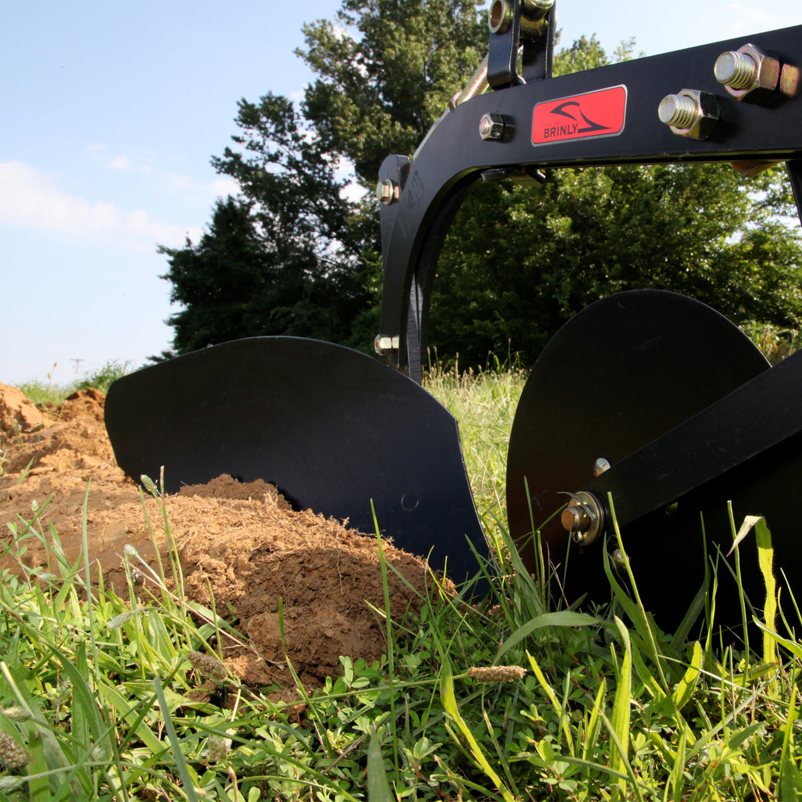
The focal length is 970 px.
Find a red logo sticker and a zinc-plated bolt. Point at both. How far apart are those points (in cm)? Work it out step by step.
Red logo sticker: at (580, 116), depth ≈ 58.3 cm
Zinc-plated bolt: at (747, 73), depth ≈ 48.8 cm
Difference across the image ≈ 6.7 cm
Depth difference = 58.3 - 48.8 = 9.5 cm
Distance = √(difference across the image² + depth difference²) = √(6.7² + 9.5²) = 11.6 cm
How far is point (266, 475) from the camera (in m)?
0.848
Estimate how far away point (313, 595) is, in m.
0.612
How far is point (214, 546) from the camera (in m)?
0.661
